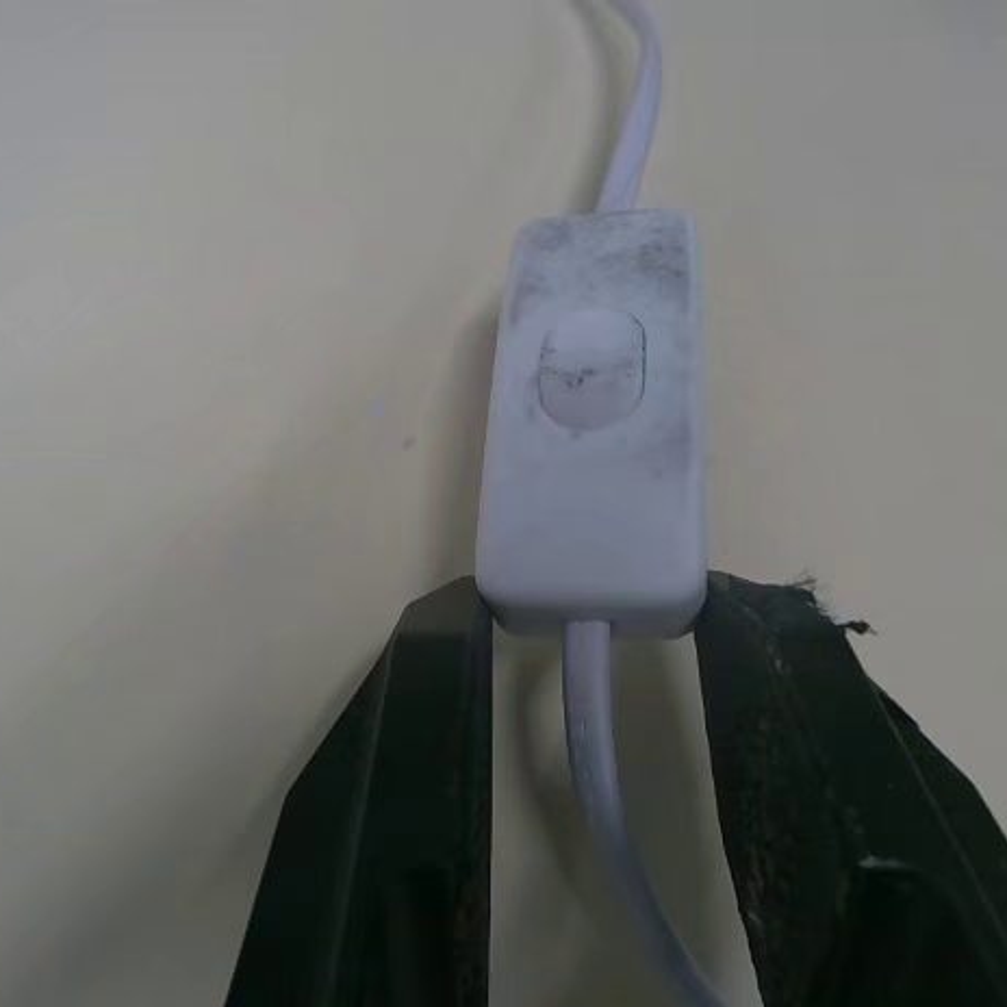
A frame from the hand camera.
Judging by the image, how wide do you think the switch is? Use centimeters.
1.2 cm.

From where this photo was taken, how far away is the switch?
1) 18.3 cm 2) 36.4 cm 3) 72.5 cm 4) 9.2 cm
4) 9.2 cm

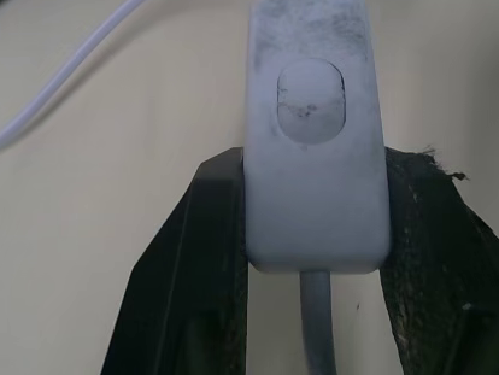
From where this photo was taken, how far away is the switch?
1) 8.0 cm 2) 4.8 cm 3) 2.9 cm
1) 8.0 cm

